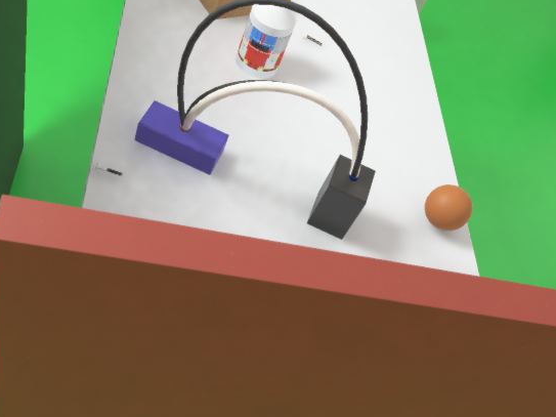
- true distance point (x=337, y=113) to the bottle located at (x=266, y=36): 24.7 centimeters.
- true distance point (x=300, y=24) to the ball located at (x=448, y=207): 45.2 centimeters.
- true distance point (x=99, y=76) to point (x=510, y=85): 165.1 centimeters.
- true distance point (x=425, y=134) to point (x=461, y=216): 21.3 centimeters.
- sensor-to-ball located at (x=448, y=207) distance: 92.8 centimeters.
- the bottle located at (x=266, y=36)/point (x=337, y=113) farther from lens: The bottle located at (x=266, y=36).
- point (x=99, y=76) camera range: 207.1 centimeters.
